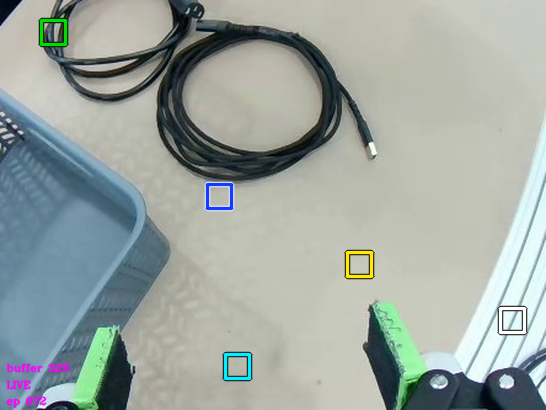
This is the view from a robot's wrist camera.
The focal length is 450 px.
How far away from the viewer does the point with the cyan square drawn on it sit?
Roughly 35.5 centimetres.

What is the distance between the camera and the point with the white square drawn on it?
Roughly 50.7 centimetres.

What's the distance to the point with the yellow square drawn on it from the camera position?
Roughly 37.7 centimetres.

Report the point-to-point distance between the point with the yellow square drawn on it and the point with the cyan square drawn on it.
Roughly 13.4 centimetres.

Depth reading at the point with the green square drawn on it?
Roughly 40.8 centimetres.

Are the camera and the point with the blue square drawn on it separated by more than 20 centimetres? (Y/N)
Y.

